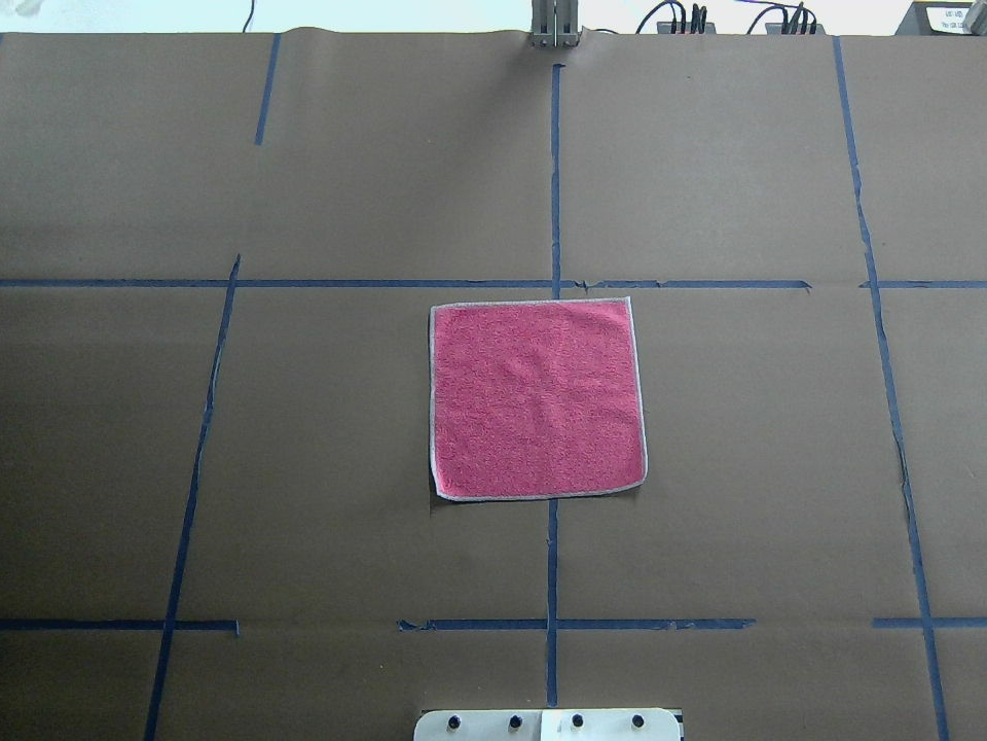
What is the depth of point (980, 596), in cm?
76.9
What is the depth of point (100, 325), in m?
0.865
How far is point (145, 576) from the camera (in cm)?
76.5
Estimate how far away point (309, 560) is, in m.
0.774
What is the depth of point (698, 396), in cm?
84.8
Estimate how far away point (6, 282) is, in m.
0.892
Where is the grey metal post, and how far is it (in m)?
(555, 24), 0.991 m
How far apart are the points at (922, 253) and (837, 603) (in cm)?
45.6
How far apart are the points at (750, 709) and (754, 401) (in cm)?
33.0
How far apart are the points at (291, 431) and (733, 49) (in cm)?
79.2
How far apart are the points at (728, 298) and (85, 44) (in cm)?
97.1
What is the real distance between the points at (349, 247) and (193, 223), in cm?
20.7
